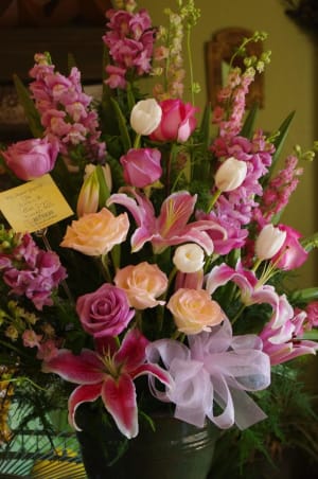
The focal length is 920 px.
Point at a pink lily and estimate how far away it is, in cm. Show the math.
Pixel: (108, 377)
Edge pixels: (43, 371), (171, 384)
Apparent size = √((171 - 43)² + (384 - 371)²) = 129 px
Physical size ≈ 16.7 cm
Depth = focal length · physical size / apparent size = 920 · 16.7 / 129 = 119.1 cm
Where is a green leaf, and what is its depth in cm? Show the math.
Pixel: (29, 108)
Edge pixels: (15, 74), (40, 137)
Apparent size = √((40 - 15)² + (137 - 74)²) = 68 px
Physical size ≈ 10.5 cm
Depth = focal length · physical size / apparent size = 920 · 10.5 / 68 = 142.1 cm
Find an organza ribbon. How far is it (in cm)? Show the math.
Pixel: (213, 376)
Edge pixels: (147, 358), (266, 387)
Apparent size = √((266 - 147)² + (387 - 358)²) = 122 px
Physical size ≈ 16.3 cm
Depth = focal length · physical size / apparent size = 920 · 16.3 / 122 = 122.9 cm
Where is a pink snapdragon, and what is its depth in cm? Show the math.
Pixel: (248, 190)
Edge pixels: (228, 251), (258, 130)
Apparent size = √((258 - 228)² + (251 - 130)²) = 125 px
Physical size ≈ 17.0 cm
Depth = focal length · physical size / apparent size = 920 · 17.0 / 125 = 125.1 cm
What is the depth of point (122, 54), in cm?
130.0
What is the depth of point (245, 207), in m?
1.259
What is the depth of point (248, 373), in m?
1.223
